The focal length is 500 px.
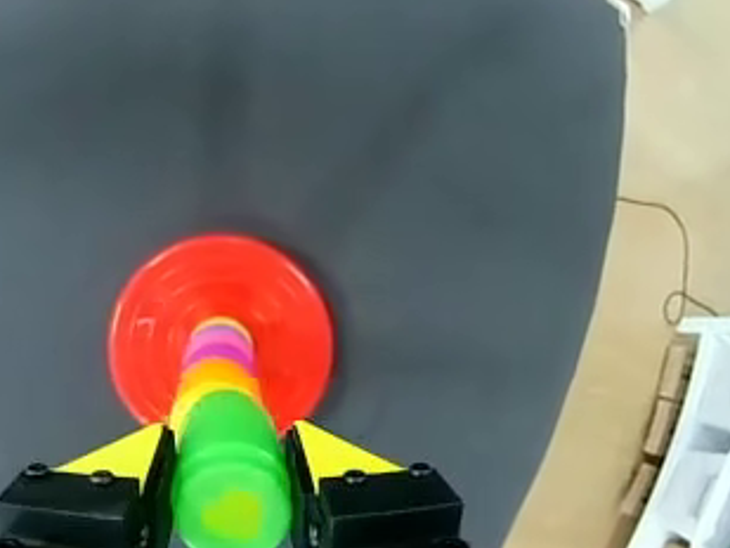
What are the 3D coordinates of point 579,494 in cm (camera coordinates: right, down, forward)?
(65.6, 62.9, 126.0)

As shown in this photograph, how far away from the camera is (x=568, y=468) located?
1249 mm

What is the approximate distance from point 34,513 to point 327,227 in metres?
0.34

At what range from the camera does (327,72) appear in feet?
1.32

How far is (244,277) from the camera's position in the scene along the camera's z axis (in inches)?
14.17

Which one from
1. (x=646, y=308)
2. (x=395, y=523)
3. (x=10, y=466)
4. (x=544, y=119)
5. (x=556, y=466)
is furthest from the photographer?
(x=646, y=308)

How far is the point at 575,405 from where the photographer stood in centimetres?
125.6

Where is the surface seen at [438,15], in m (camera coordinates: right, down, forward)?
(0.081, -0.243, 0.432)

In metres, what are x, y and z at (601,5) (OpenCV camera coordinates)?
(0.303, -0.306, 0.490)

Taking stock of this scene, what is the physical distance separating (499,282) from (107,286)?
328 mm

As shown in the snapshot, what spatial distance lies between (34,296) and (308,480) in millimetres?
350

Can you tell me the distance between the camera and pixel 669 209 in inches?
54.10

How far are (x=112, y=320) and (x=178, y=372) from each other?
7.1 cm

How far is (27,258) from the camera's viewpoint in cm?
33.7

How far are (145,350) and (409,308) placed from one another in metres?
0.21

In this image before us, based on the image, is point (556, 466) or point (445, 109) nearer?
point (445, 109)

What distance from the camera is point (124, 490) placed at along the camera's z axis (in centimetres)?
7.5

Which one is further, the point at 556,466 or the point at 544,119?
the point at 556,466

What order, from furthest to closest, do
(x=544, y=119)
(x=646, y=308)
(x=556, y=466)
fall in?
(x=646, y=308)
(x=556, y=466)
(x=544, y=119)

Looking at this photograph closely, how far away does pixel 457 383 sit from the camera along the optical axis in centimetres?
41.8

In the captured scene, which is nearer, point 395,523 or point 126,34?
point 395,523

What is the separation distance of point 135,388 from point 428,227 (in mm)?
266

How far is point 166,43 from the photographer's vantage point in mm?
371
